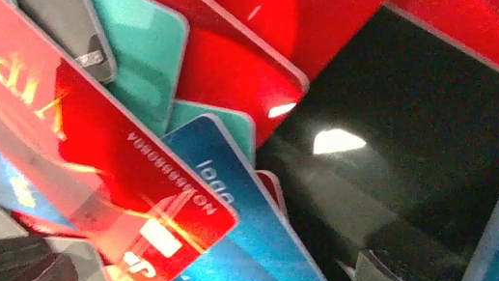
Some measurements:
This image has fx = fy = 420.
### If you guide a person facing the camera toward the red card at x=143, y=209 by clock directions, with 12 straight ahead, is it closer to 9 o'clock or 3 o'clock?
3 o'clock

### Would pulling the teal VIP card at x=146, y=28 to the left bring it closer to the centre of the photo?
no

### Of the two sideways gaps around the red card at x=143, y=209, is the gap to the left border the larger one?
no

